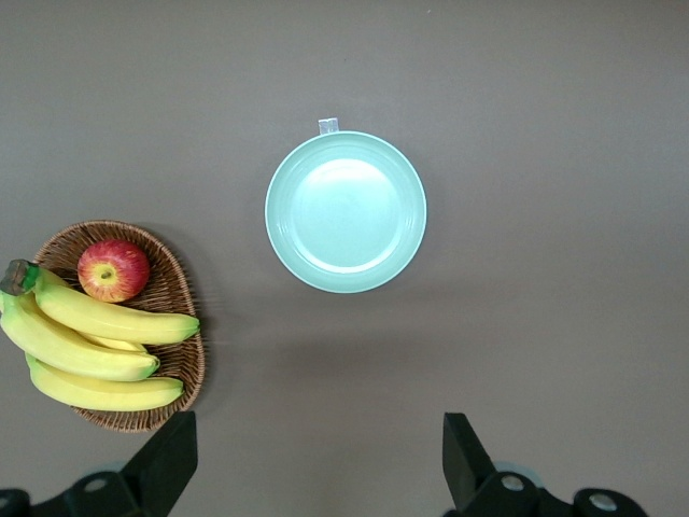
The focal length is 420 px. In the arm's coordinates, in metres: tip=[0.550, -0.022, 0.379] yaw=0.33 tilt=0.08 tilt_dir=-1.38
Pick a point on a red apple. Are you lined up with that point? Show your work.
Red apple: at (113, 268)
Spot straight below the gripper: (343, 261)
Offset right in the picture ≈ -0.264 m
Offset up in the picture ≈ 0.007 m
Picture right, in the arm's axes = (cos(yaw), sin(yaw)) = (cos(0.33), sin(0.33)) = (0.946, 0.324)
Picture up, in the arm's axes = (-sin(yaw), cos(yaw)) = (-0.324, 0.946)
Move = offset right * picture right + offset up * picture up = -0.264 * (0.946, 0.324) + 0.007 * (-0.324, 0.946) = (-0.252, -0.079) m
Target = tip + move = (0.550, -0.022) + (-0.252, -0.079) = (0.298, -0.101) m
Distance to move = sqrt((-0.252)^2 + (-0.079)^2) = 0.264 m
Lined up (within 0.02 m)? 0.264 >= 0.02, so no
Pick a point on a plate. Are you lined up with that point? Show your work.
Plate: at (346, 199)
Spot straight below the gripper: (343, 261)
Offset right in the picture ≈ 0.004 m
Offset up in the picture ≈ 0.078 m
Picture right, in the arm's axes = (cos(yaw), sin(yaw)) = (cos(0.33), sin(0.33)) = (0.946, 0.324)
Picture up, in the arm's axes = (-sin(yaw), cos(yaw)) = (-0.324, 0.946)
Move = offset right * picture right + offset up * picture up = 0.004 * (0.946, 0.324) + 0.078 * (-0.324, 0.946) = (-0.021, 0.075) m
Target = tip + move = (0.550, -0.022) + (-0.021, 0.075) = (0.529, 0.053) m
Distance to move = sqrt((-0.021)^2 + 0.075^2) = 0.078 m
Lined up (within 0.02 m)? 0.078 >= 0.02, so no
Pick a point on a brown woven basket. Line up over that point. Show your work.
Brown woven basket: at (166, 293)
Spot straight below the gripper: (343, 261)
Offset right in the picture ≈ -0.230 m
Offset up in the picture ≈ -0.036 m
Picture right, in the arm's axes = (cos(yaw), sin(yaw)) = (cos(0.33), sin(0.33)) = (0.946, 0.324)
Picture up, in the arm's axes = (-sin(yaw), cos(yaw)) = (-0.324, 0.946)
Move = offset right * picture right + offset up * picture up = -0.230 * (0.946, 0.324) + (-0.036) * (-0.324, 0.946) = (-0.206, -0.109) m
Target = tip + move = (0.550, -0.022) + (-0.206, -0.109) = (0.344, -0.131) m
Distance to move = sqrt((-0.206)^2 + (-0.109)^2) = 0.233 m
Already lined up (within 0.02 m)? 0.233 >= 0.02, so no
